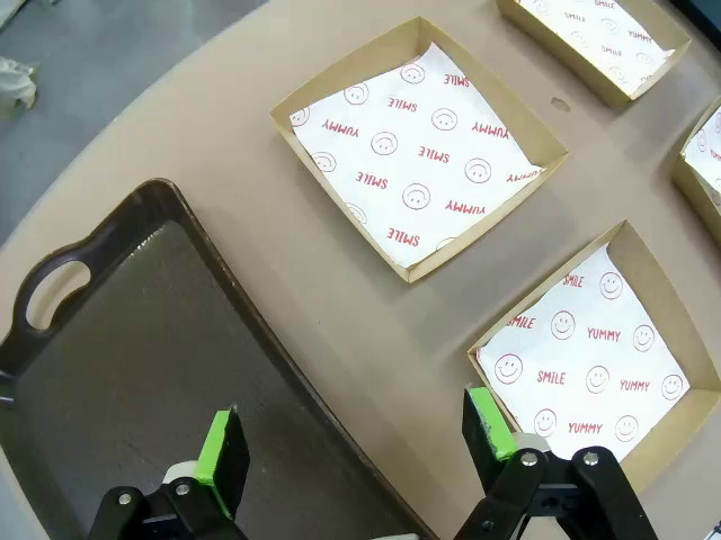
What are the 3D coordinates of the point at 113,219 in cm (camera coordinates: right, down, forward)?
(-17.7, -3.9, 25.3)

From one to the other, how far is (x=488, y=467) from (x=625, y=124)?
10.96 inches

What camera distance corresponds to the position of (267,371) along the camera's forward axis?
0.796ft

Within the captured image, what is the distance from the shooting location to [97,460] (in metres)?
0.244

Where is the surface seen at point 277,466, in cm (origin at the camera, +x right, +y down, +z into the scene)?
(-5.2, 12.0, 23.2)

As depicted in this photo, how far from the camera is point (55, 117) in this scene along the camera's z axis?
1369 mm

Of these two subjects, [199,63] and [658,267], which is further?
[199,63]

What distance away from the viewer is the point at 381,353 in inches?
9.50

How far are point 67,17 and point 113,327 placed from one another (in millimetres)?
2443

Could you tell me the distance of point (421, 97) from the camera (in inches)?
10.42

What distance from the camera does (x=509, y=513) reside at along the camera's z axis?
72mm

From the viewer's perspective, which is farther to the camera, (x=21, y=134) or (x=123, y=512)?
(x=21, y=134)

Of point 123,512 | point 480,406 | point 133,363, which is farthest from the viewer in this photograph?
point 133,363

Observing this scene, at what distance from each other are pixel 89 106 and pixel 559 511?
6.227ft

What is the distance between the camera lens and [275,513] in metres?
0.227

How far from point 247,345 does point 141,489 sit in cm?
14.3

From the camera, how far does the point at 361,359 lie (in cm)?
24.2

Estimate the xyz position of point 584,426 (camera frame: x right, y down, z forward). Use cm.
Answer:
(14.3, 9.7, 22.0)

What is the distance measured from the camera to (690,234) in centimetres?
23.1

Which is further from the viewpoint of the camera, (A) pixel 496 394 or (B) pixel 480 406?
(A) pixel 496 394

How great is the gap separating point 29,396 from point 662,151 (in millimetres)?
559

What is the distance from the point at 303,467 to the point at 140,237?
0.643ft

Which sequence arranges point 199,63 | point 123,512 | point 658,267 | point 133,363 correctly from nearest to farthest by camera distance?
point 123,512 < point 658,267 < point 133,363 < point 199,63
